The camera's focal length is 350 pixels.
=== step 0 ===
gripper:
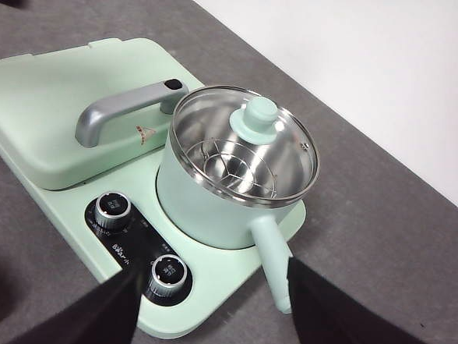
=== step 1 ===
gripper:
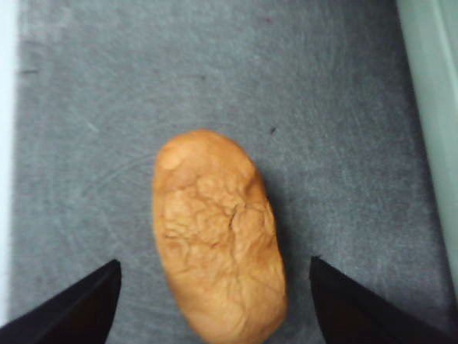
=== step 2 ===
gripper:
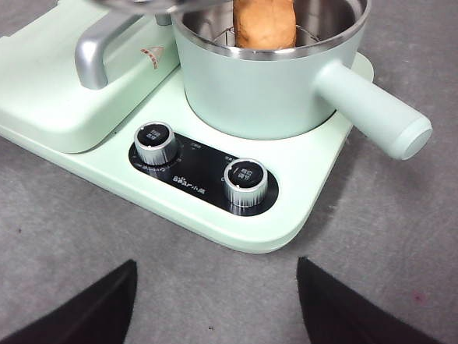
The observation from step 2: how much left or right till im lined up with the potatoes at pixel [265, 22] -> The lateral offset of the potatoes at pixel [265, 22] from the gripper fingertips is 39 mm right.
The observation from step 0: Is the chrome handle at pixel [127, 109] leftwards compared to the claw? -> Yes
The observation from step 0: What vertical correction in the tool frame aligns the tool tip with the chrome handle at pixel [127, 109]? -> In the gripper's frame, the chrome handle at pixel [127, 109] sits relative to its pointing line, up or down, at 15 mm up.
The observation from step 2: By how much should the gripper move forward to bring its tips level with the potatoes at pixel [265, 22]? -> Depth-wise, along the approach, the potatoes at pixel [265, 22] lies in front of the fingers by 200 mm.
